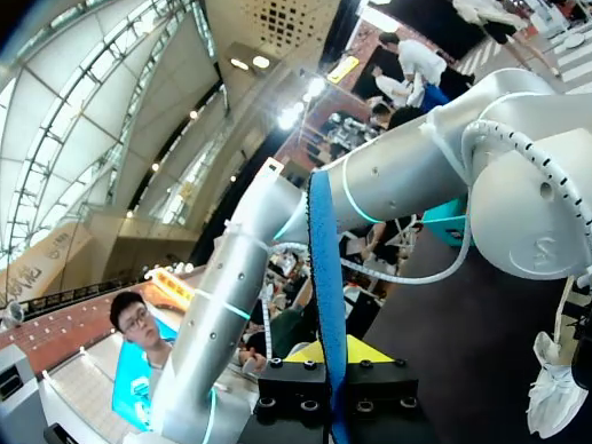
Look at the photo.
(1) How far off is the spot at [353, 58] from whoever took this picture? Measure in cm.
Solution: 509.8 centimeters
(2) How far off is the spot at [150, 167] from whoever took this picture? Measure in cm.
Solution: 521.9 centimeters
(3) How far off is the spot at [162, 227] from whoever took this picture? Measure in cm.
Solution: 626.2 centimeters
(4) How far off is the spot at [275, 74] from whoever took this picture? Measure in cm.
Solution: 577.7 centimeters
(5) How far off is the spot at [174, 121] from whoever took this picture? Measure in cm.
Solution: 517.7 centimeters
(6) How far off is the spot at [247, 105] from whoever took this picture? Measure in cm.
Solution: 627.1 centimeters
